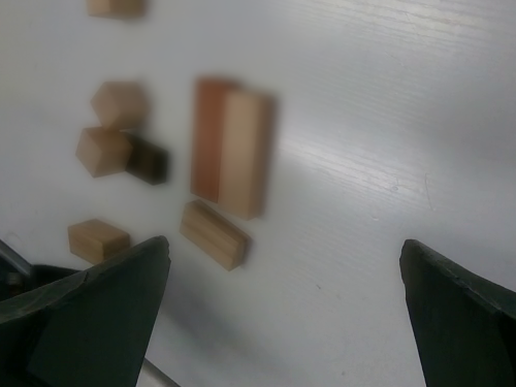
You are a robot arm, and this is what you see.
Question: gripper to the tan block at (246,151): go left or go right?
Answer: left

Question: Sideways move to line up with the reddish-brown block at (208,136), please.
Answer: left 6.1cm

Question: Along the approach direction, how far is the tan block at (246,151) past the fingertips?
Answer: approximately 12.0cm

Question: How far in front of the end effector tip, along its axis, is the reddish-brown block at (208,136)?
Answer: approximately 13.9cm

